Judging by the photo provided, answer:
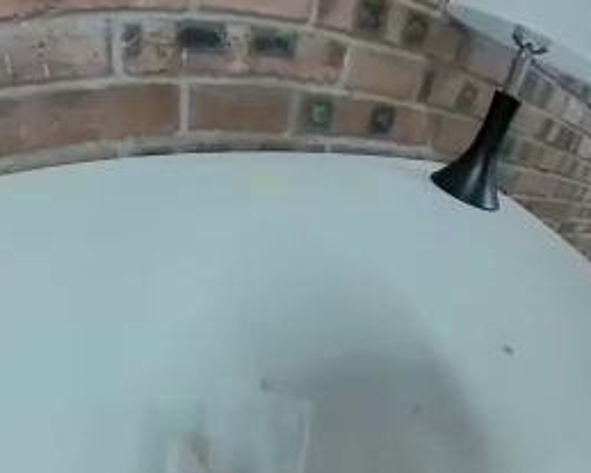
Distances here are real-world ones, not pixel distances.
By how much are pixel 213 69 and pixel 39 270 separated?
0.255 metres

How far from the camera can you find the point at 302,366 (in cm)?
15.9

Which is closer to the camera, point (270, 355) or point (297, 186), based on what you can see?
point (270, 355)

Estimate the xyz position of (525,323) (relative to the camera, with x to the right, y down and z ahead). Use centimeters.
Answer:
(17.9, 5.7, 24.2)

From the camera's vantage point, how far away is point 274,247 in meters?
0.242

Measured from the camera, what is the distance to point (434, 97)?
49.0cm

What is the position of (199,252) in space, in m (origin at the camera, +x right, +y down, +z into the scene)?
(-0.062, 0.009, 0.219)

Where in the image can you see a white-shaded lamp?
[541,1]

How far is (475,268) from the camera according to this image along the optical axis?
290 mm

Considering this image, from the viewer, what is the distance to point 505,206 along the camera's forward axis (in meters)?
0.472

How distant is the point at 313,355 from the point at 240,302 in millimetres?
51

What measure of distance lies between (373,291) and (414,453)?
0.362ft

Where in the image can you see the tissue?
(238, 435)

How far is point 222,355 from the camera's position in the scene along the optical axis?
154 millimetres

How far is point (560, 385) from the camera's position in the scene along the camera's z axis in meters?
0.194

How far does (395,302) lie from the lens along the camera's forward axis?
220 millimetres

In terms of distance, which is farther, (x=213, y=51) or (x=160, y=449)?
(x=213, y=51)

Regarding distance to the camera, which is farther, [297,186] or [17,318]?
[297,186]

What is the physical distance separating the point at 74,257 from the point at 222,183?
0.502ft
